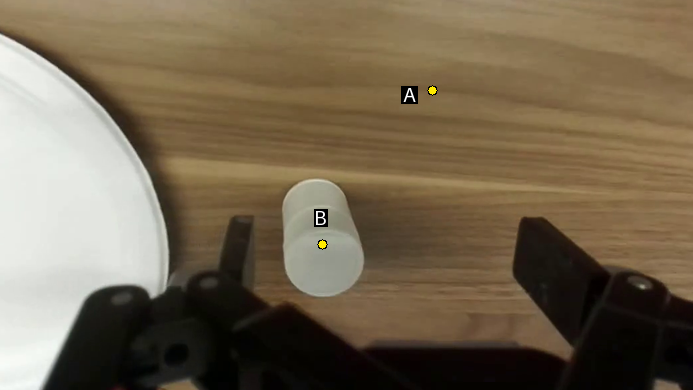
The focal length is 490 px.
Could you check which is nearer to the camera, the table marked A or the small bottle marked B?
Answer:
the small bottle
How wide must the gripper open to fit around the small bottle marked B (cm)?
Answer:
around 3.1 cm
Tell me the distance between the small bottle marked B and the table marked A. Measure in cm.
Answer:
around 9.1 cm
